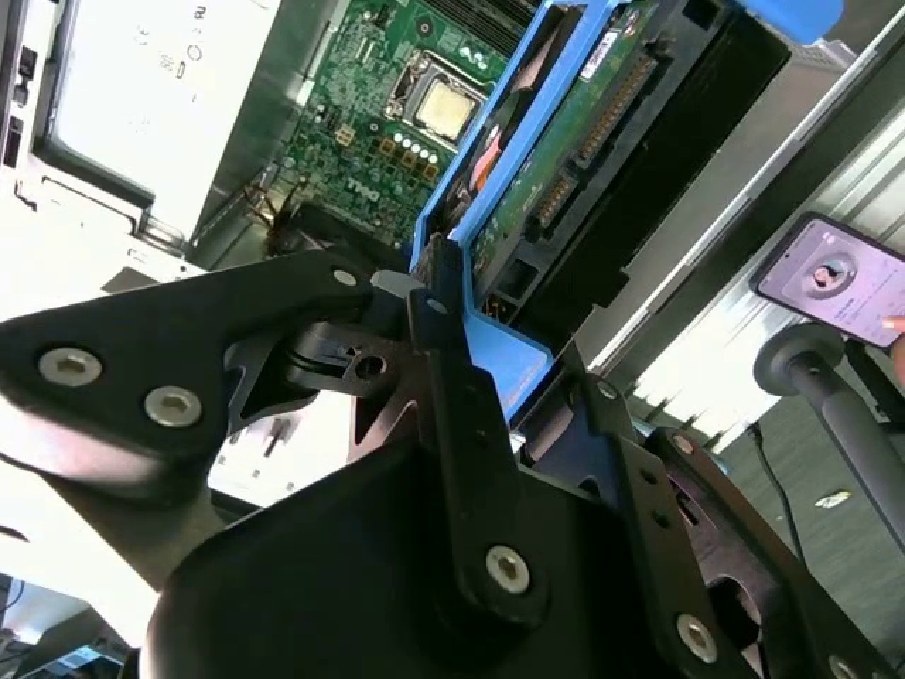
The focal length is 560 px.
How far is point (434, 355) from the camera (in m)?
0.099
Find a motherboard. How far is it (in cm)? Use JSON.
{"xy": [403, 84], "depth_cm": 38.6}
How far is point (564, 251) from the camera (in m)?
0.134
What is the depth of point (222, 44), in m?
0.252
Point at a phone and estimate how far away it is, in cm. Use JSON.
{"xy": [827, 272], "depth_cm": 46.9}
